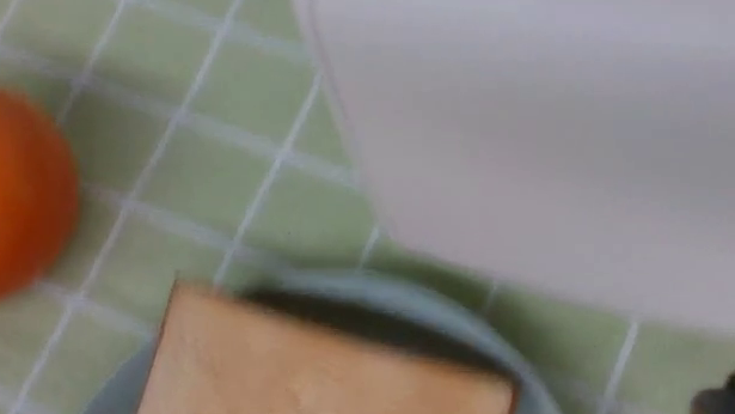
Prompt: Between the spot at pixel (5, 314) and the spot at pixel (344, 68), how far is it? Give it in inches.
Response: approx 8.7 inches

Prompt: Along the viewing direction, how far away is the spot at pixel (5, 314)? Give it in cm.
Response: It's 41.4 centimeters away.

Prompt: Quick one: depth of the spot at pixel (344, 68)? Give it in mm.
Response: Estimated at 251 millimeters.

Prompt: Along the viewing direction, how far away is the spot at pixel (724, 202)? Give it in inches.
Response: 9.3 inches.

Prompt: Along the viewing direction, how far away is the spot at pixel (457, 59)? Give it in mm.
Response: Somewhere near 230 millimeters.

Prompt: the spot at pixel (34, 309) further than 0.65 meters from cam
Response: no

